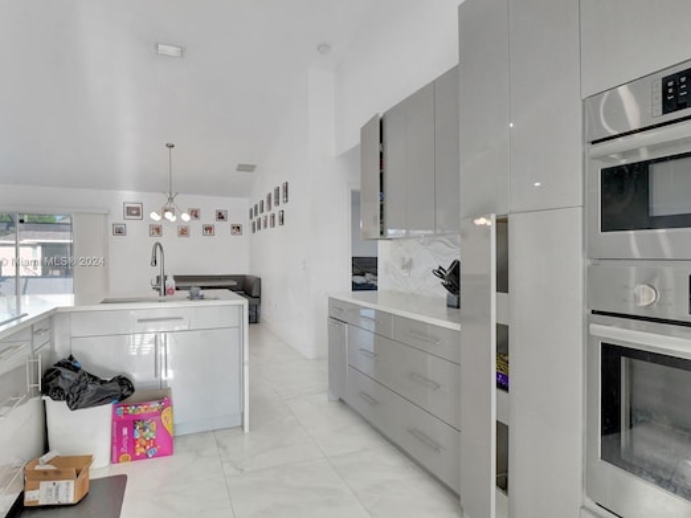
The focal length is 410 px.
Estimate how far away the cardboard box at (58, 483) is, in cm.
183.9
